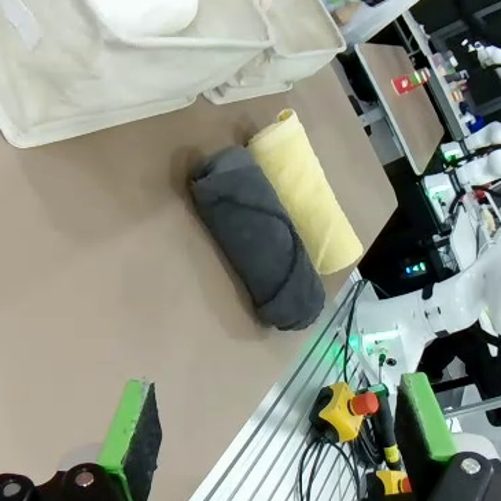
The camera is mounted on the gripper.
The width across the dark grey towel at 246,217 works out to 3.0 in.
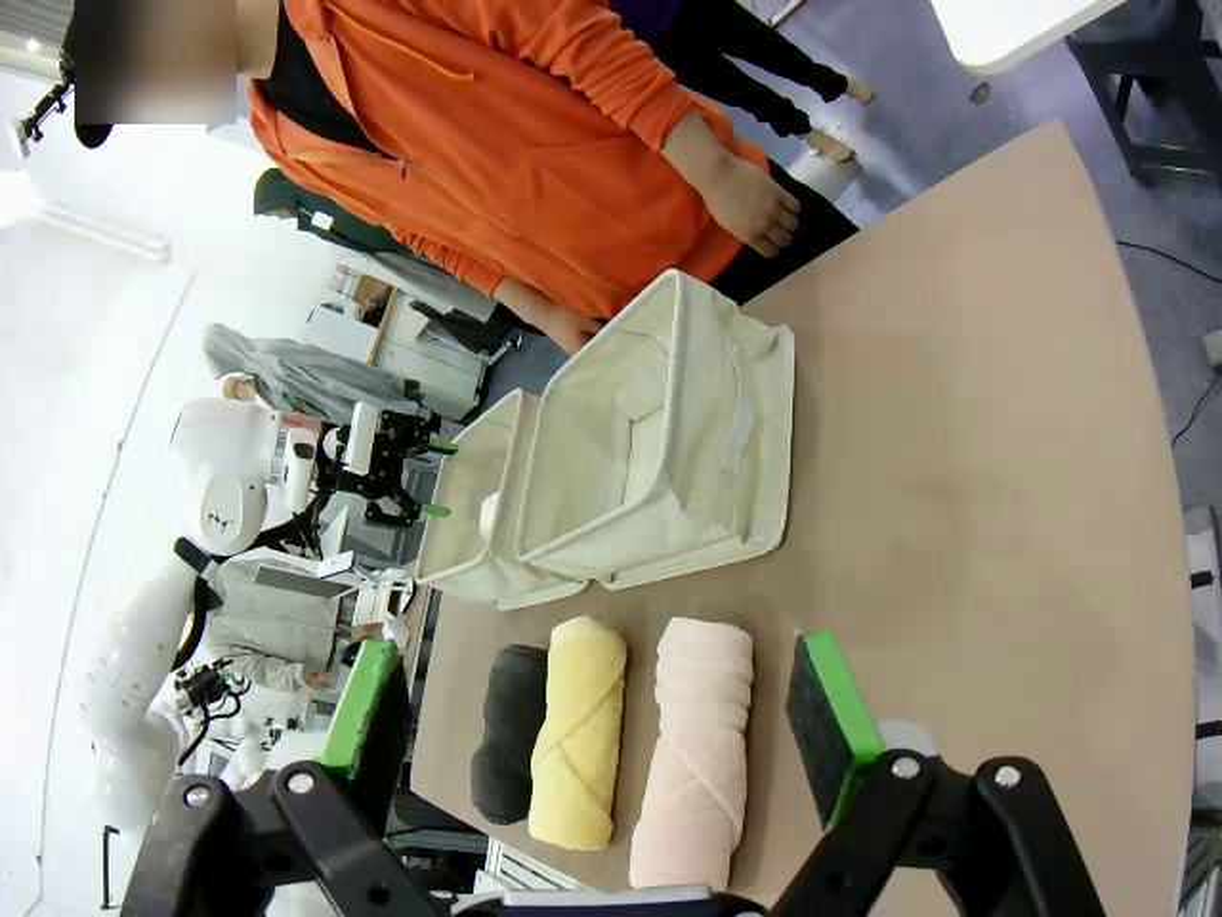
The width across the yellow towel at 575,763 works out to 2.9 in.
